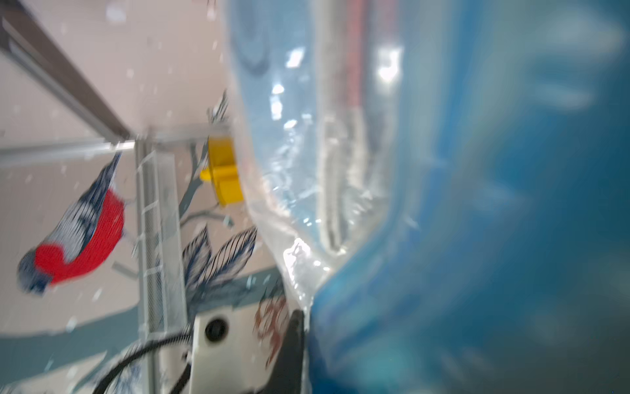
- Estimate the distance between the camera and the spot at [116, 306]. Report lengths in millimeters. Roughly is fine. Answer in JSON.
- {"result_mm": 602}
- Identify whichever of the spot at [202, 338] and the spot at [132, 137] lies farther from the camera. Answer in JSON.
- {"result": "spot at [132, 137]"}
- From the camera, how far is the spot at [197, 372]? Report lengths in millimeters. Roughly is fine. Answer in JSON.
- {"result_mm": 201}
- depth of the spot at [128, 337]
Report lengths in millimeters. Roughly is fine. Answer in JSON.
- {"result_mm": 589}
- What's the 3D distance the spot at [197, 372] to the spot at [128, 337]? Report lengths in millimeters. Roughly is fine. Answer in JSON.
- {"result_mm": 586}
